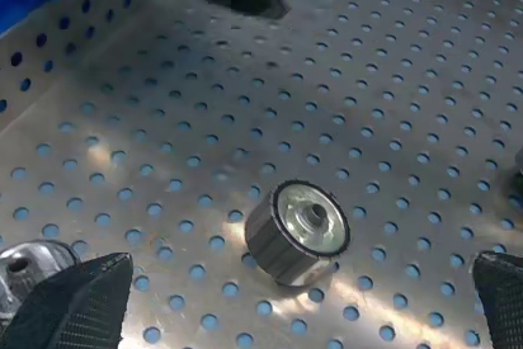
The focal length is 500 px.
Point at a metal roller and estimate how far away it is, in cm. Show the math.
Position in the image: (297, 230)
Opposite edges: (261, 268), (331, 198)
Size in pixels = √((331 − 261)² + (268 − 198)²) = 99 px
Real size ≈ 4.2 cm
Distance = focal length × real size ÷ size in pixels = 500 × 4.2 ÷ 99 = 21.2 cm
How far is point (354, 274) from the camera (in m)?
0.216
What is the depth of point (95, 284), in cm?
8.3
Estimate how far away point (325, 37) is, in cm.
30.2
